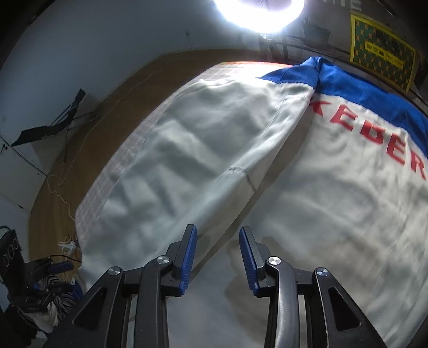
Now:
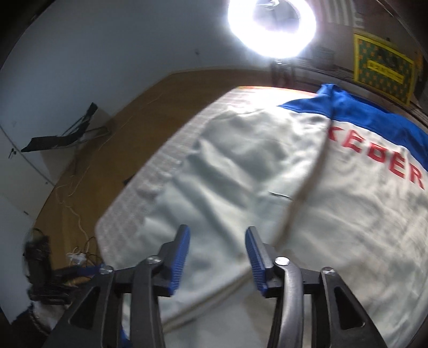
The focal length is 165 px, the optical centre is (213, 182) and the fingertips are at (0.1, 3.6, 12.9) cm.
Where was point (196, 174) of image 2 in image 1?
[154, 152]
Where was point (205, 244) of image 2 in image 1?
[157, 227]
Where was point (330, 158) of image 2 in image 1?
[314, 135]
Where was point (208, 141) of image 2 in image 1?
[173, 117]
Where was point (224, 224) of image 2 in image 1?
[179, 206]
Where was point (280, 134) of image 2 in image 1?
[253, 105]
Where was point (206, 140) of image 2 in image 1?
[171, 116]
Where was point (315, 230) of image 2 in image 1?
[289, 220]
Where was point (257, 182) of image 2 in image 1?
[220, 159]
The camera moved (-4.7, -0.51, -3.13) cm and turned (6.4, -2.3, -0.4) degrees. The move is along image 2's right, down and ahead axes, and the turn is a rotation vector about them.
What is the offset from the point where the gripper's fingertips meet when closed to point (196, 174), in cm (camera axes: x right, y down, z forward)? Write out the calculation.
Same point in image 1: (154, 152)
Lens distortion: small
With the camera's turn undone = (154, 152) rotated by (-6.4, 2.3, 0.4) degrees = (162, 171)
Parallax in x = 162 − 196 = -34 px
Pixels from centre = 162 − 213 = -51 px
Depth = (focal length × move right − pixels from centre × move ahead) ÷ parallax = (165 × (-4.7) − (-51) × (-3.13)) ÷ (-34) = (-775.5 − 159.63) ÷ (-34) = -935.13 ÷ (-34) = 27.5 cm
Right of the camera ≈ -3.0 cm
Down from the camera ≈ -1.2 cm
Offset = (right, down, depth) − fingertips = (-3.0, -1.2, 27.5) − (0.1, 3.6, 12.9) = (-3.1, -4.8, 14.6) cm
Between the fingers? no
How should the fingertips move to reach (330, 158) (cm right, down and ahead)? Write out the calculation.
Same point in image 1: (314, 135)
Lens distortion: too large to triangulate
Estimated depth ≈ 21.8 cm
Right of the camera ≈ 19.0 cm
Down from the camera ≈ -3.9 cm
Offset = (right, down, depth) − fingertips = (19.0, -3.9, 21.8) − (0.1, 3.6, 12.9) = (18.9, -7.5, 8.9) cm
Between the fingers? no
